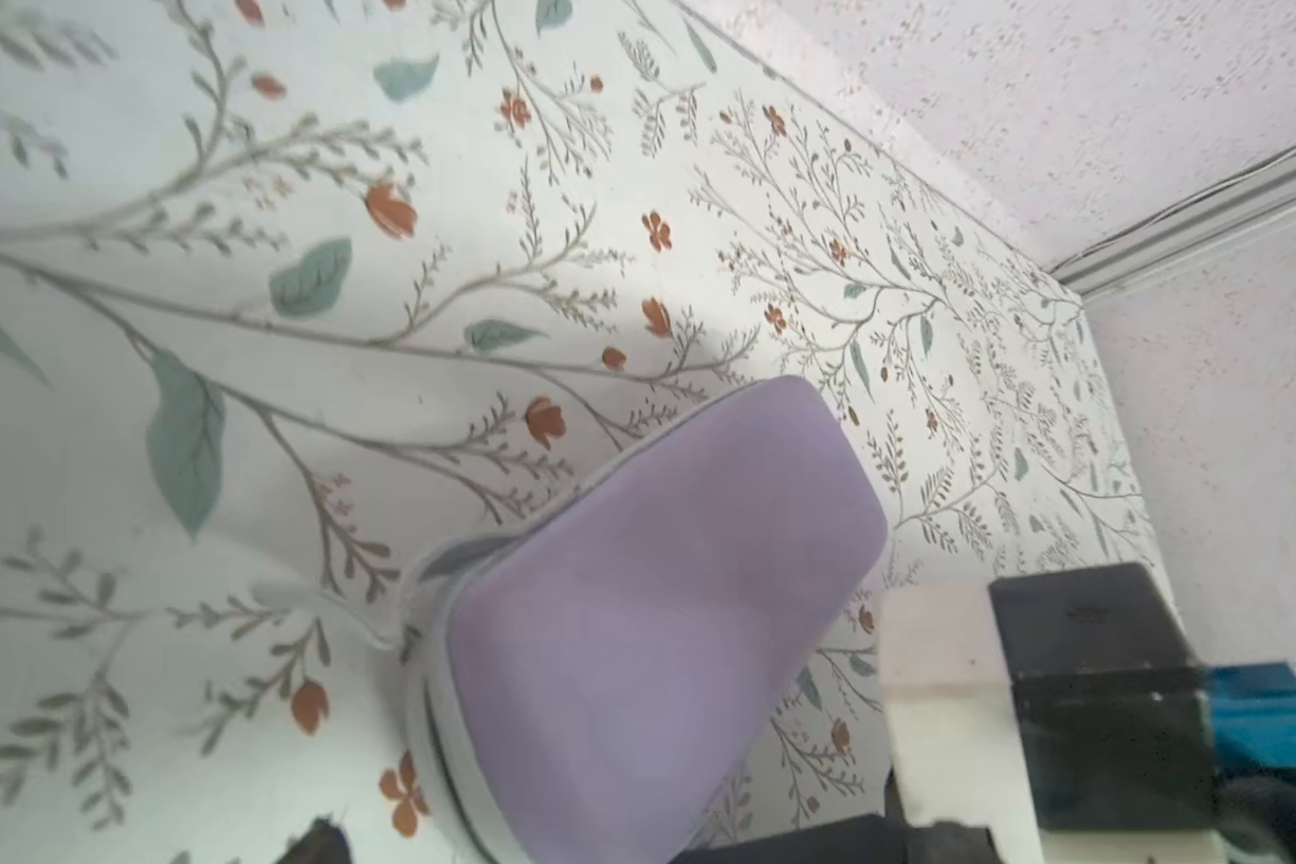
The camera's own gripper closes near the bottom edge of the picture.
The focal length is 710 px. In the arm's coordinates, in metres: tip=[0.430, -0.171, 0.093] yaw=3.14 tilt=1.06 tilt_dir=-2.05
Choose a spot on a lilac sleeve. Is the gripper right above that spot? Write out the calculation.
Lilac sleeve: at (654, 641)
Going straight down, the gripper lands at: (406, 835)
Error right in the picture ≈ 0.036 m
Error up in the picture ≈ 0.037 m
Picture right, in the arm's axes = (cos(yaw), sin(yaw)) = (cos(3.14), sin(3.14)) = (-1.000, 0.002)
Picture up, in the arm's axes = (-sin(yaw), cos(yaw)) = (-0.002, -1.000)
Move = error right × picture right + error up × picture up = 0.036 × (-1.000, 0.002) + 0.037 × (-0.002, -1.000) = (-0.036, -0.037) m
Goal = tip + move = (0.430, -0.171) + (-0.036, -0.037) = (0.394, -0.208) m
Distance to move = √((-0.036)² + (-0.037)²) = 0.052 m
Lined up (within 0.02 m)? 0.052 ≥ 0.02, so no
